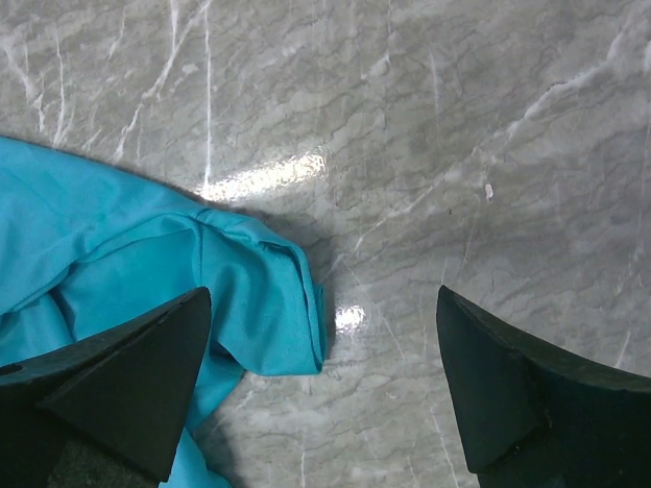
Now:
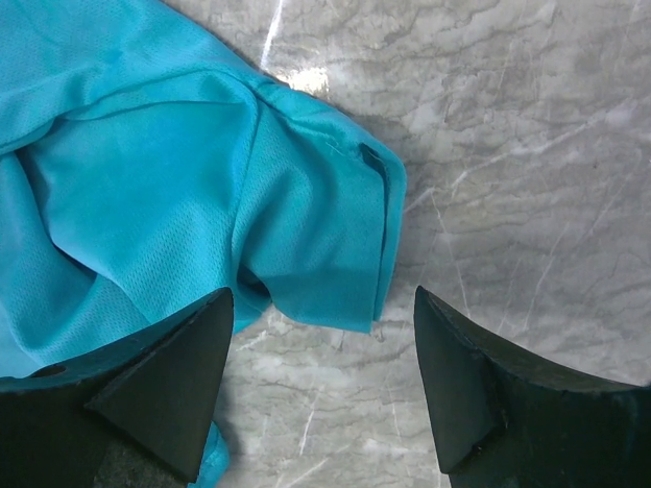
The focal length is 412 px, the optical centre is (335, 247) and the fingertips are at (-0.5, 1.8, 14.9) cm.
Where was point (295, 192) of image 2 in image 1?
[238, 279]
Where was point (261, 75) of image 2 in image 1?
[200, 207]
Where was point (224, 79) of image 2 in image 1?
[174, 217]
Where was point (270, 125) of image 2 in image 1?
[210, 239]
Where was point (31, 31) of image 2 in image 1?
[48, 210]
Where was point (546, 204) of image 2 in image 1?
[425, 247]
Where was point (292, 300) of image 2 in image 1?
[254, 359]
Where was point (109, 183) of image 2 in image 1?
[114, 300]
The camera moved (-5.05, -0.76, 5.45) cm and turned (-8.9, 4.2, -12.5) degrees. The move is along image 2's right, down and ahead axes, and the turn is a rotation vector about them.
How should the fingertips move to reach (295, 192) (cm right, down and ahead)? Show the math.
Same point in image 1: (238, 279)
Lens distortion: small
Corrected for the turn = (238, 279) rotated by (8.9, -4.2, 12.5) degrees = (207, 190)
Shift in x = 207 - 295 = -88 px
Pixels from centre = 207 - 335 = -128 px
Depth = (focal length * move right - pixels from centre * move ahead) / shift = (412 * (-5.05) - (-128) * 5.45) / (-88) = (-2080.6 - (-697.6)) / (-88) = -1383 / (-88) = 15.7 cm
Right of the camera = (x - centre x) * depth / focal length = (295 - 335) * 15.7 / 412 = -1.5 cm
Down from the camera = (y - centre y) * depth / focal length = (192 - 247) * 15.7 / 412 = -2.1 cm
From the fingertips = (right, down, depth) - fingertips = (-1.5, -2.1, 15.7) - (-0.5, 1.8, 14.9) = (-1.0, -3.9, 0.8) cm
Is that point where the fingertips would close? no
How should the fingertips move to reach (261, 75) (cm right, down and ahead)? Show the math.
Same point in image 1: (200, 207)
Lens distortion: small
Corrected for the turn = (200, 207) rotated by (8.9, -4.2, 12.5) degrees = (181, 105)
Shift in x = 181 - 261 = -80 px
Pixels from centre = 181 - 335 = -154 px
Depth = (focal length * move right - pixels from centre * move ahead) / shift = (412 * (-5.05) - (-154) * 5.45) / (-80) = (-2080.6 - (-839.3)) / (-80) = -1241.3 / (-80) = 15.5 cm
Right of the camera = (x - centre x) * depth / focal length = (261 - 335) * 15.5 / 412 = -2.8 cm
Down from the camera = (y - centre y) * depth / focal length = (75 - 247) * 15.5 / 412 = -6.5 cm
From the fingertips = (right, down, depth) - fingertips = (-2.8, -6.5, 15.5) - (-0.5, 1.8, 14.9) = (-2.3, -8.3, 0.6) cm
Is that point where the fingertips would close? no
